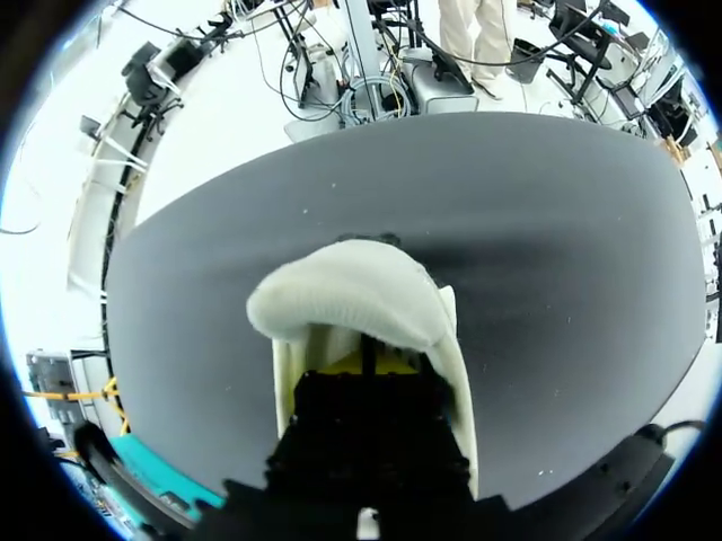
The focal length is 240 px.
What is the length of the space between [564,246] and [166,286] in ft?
1.321

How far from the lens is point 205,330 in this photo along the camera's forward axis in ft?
0.603

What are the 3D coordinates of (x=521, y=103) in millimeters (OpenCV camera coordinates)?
(941, -984, 946)

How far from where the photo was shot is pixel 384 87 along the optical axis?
766 mm

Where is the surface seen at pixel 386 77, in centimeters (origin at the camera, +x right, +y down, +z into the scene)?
(8.1, -74.9, 72.3)

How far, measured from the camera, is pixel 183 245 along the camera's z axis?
21.0cm

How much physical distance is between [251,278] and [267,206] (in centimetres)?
6.5

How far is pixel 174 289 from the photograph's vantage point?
7.97 inches

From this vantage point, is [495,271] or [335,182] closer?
[495,271]

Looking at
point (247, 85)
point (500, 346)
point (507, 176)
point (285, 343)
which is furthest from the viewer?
point (247, 85)

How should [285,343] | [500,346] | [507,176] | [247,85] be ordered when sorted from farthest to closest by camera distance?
[247,85] → [507,176] → [500,346] → [285,343]

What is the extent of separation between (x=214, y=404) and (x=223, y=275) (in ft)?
0.429

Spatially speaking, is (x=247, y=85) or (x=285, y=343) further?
(x=247, y=85)

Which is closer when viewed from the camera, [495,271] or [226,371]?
[495,271]

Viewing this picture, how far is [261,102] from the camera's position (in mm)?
1311

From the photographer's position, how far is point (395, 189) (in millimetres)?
174

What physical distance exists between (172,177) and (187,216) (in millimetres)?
1962

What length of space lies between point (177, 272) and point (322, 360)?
0.737 ft

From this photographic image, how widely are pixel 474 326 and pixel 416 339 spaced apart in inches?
3.48

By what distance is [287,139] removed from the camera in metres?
1.163

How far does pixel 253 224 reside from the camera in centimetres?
19.2

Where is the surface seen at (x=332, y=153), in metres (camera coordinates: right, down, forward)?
(-0.030, -0.098, 0.191)

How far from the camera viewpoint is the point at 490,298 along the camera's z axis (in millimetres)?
147
